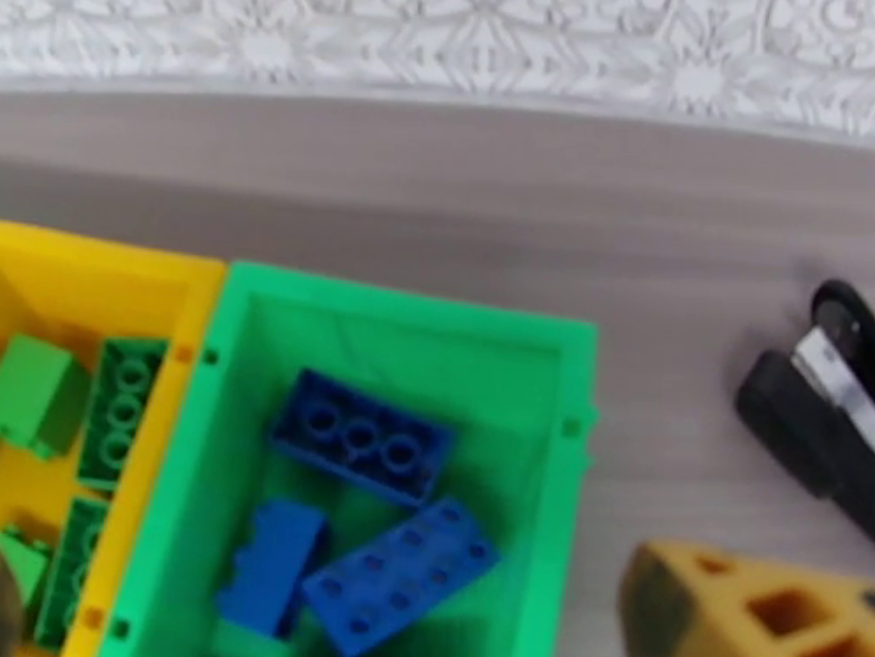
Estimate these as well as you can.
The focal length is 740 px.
jaw tips to the black stapler seen at 870,430 forward along the gripper's axis (m)	0.105
the black stapler seen at 870,430 sideways correction (m)	0.217 right
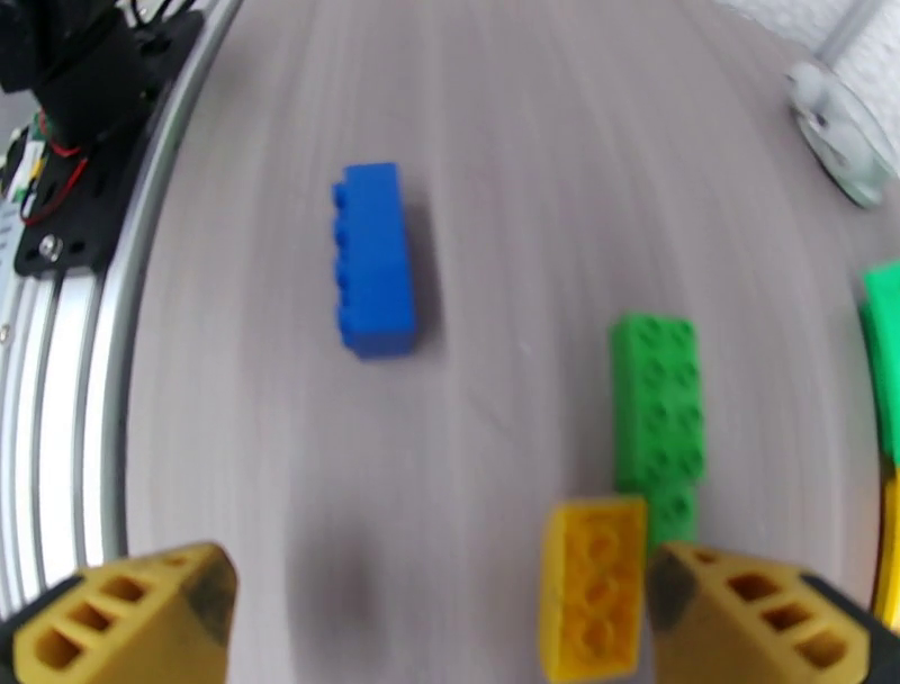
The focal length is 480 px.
jaw tips to the green brick seen at 662,423 forward along the gripper's axis (m)	0.064
the yellow brick seen at 593,585 sideways correction (m)	0.045 right
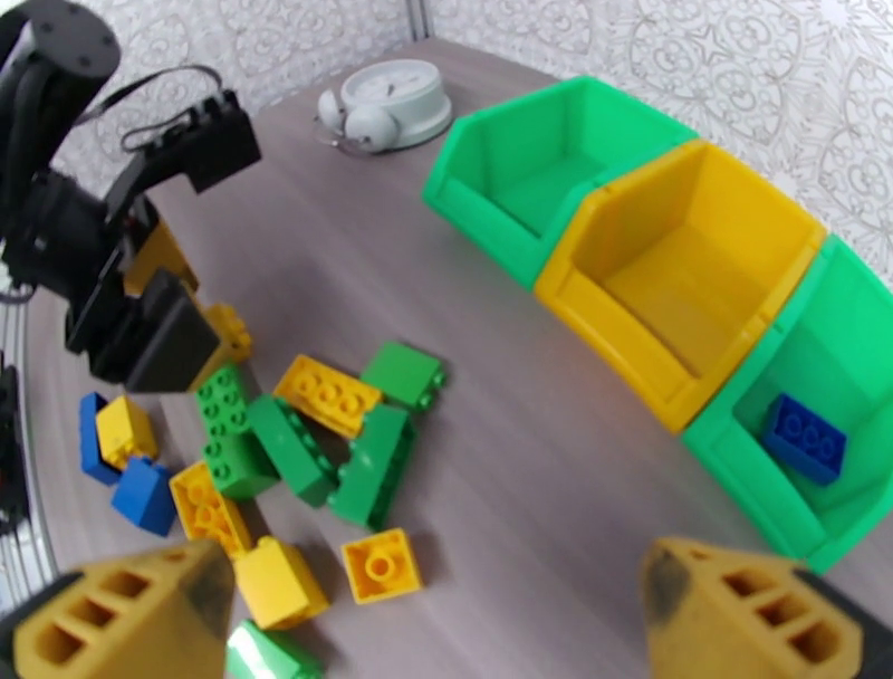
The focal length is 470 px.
jaw tips to the yellow bin seen at 691,251 forward along the gripper's axis (m)	0.255
the blue brick seen at 806,438 sideways correction (m)	0.218 right
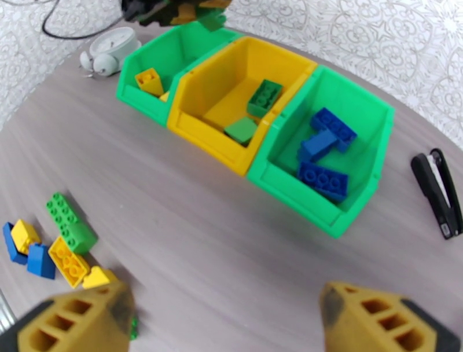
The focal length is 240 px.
jaw tips to the yellow bin seen at 196,124 forward along the gripper's axis (m)	0.216
the yellow bin seen at 196,124 sideways correction (m)	0.041 left
